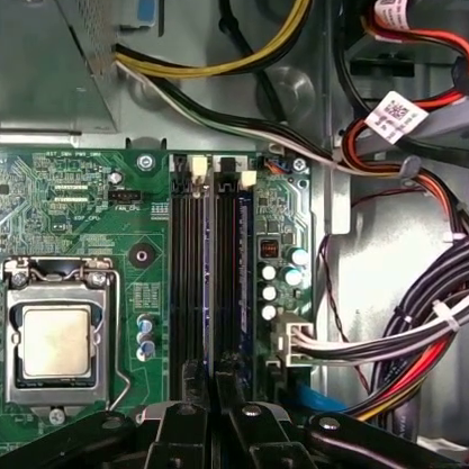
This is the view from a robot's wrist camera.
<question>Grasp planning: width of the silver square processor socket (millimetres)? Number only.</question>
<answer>30</answer>
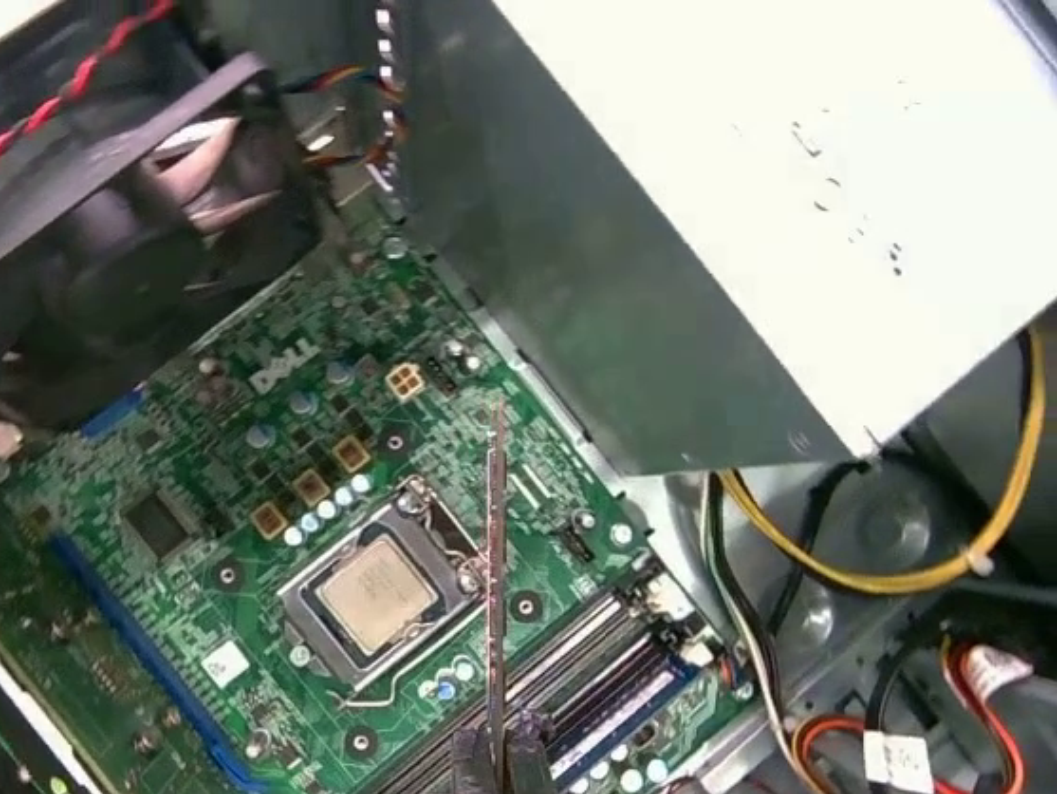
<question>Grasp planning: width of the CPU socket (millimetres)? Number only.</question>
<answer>67</answer>
